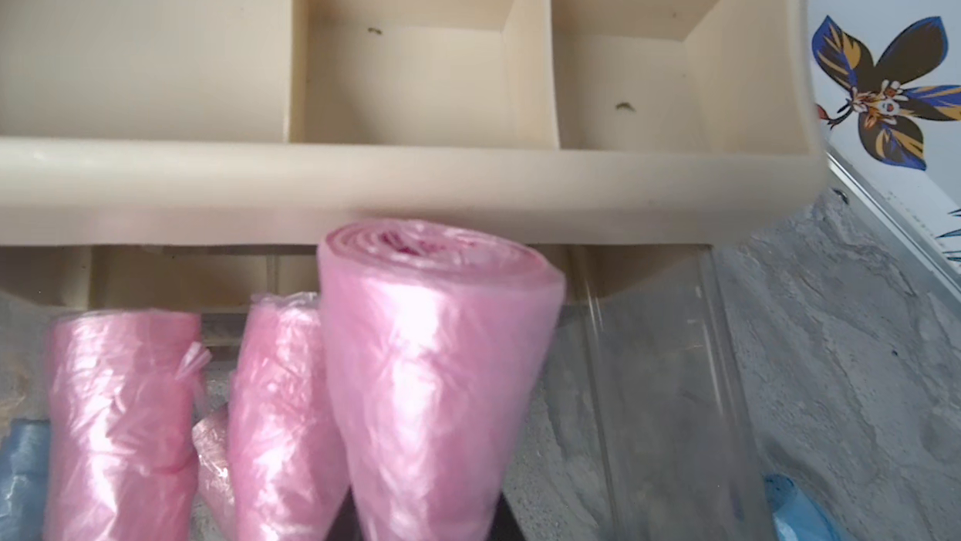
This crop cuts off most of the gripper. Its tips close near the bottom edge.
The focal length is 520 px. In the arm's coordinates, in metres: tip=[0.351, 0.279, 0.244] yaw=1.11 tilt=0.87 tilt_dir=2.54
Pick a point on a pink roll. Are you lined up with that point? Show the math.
Pink roll: pixel (430, 383)
Going straight down, the gripper lands at: (430, 508)
Error right in the picture ≈ -0.006 m
Error up in the picture ≈ 0.017 m
Picture right, in the arm's axes = (cos(yaw), sin(yaw)) = (cos(1.11), sin(1.11)) = (0.445, 0.896)
Picture up, in the arm's axes = (-sin(yaw), cos(yaw)) = (-0.896, 0.445)
Move = error right · picture right + error up · picture up = -0.006 · (0.445, 0.896) + 0.017 · (-0.896, 0.445) = (-0.018, 0.002) m
New position = tip + move = (0.351, 0.279) + (-0.018, 0.002) = (0.333, 0.281) m
Distance to move = √((-0.018)² + 0.002²) = 0.018 m
Lined up (within 0.02 m)? 0.018 < 0.02, so yes
